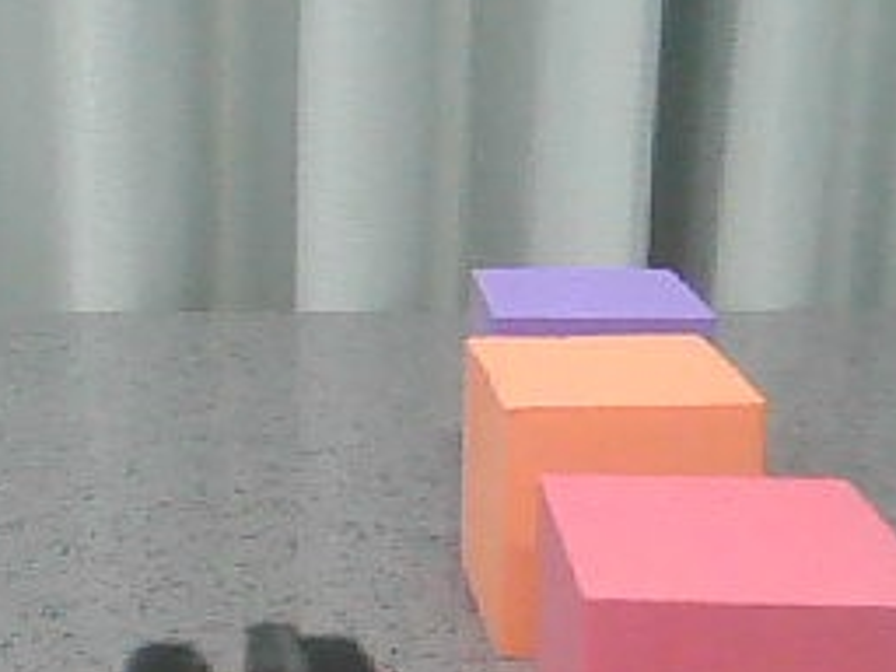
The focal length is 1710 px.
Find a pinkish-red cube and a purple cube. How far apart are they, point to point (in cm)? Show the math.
Pinkish-red cube: pixel (743, 635), depth ≈ 28.4 cm
Purple cube: pixel (509, 299), depth ≈ 49.4 cm
Difference in the image plane ≈ 6.3 cm
Depth difference = 49.4 - 28.4 = 21.0 cm
Straight-line distance = √(difference in the image plane² + depth difference²) = √(6.3² + 21.0²) = 21.9 cm
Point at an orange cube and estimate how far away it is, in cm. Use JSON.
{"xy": [558, 404], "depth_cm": 38.5}
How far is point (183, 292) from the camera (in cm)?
74.3
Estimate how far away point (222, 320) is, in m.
0.711
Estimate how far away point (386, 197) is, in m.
0.721
